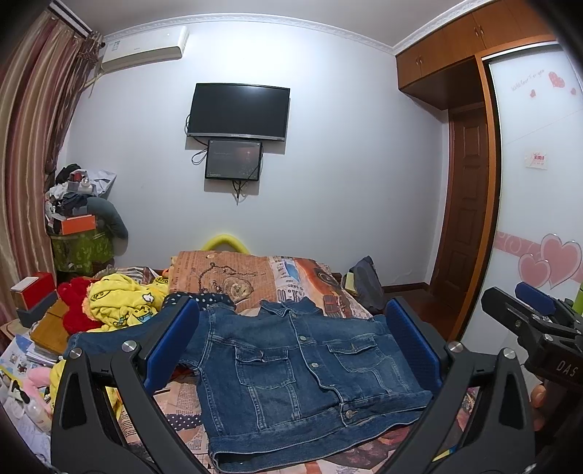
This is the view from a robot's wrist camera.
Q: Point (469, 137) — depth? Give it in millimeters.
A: Point (469, 137) sits about 1506 mm away.
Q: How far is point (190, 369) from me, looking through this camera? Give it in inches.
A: The camera is 16 in from point (190, 369).
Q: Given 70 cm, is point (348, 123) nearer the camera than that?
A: no
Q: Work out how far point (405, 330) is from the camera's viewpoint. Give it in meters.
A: 0.09 m.
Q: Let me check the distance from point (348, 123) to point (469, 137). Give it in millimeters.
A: Estimated: 1262 mm.
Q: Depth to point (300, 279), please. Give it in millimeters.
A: Roughly 903 mm from the viewpoint.
